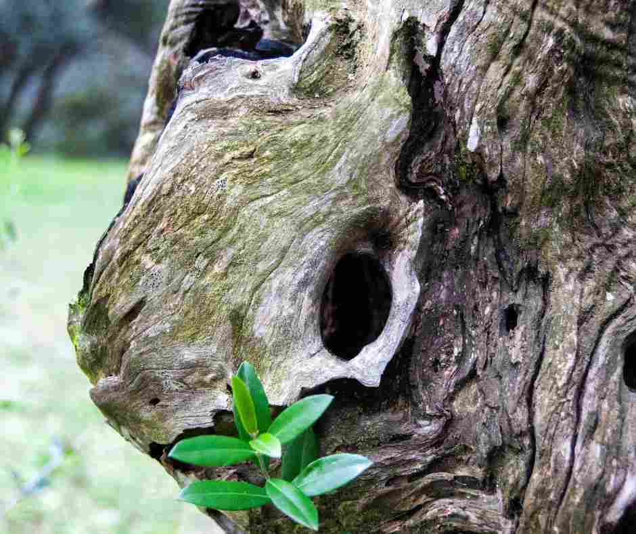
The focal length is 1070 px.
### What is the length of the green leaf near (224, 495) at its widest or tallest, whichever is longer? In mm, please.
41mm

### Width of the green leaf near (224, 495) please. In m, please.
0.013m

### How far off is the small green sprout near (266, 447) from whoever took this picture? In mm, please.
484mm

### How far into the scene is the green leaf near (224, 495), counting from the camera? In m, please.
0.493m

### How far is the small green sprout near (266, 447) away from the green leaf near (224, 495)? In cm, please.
3.2cm

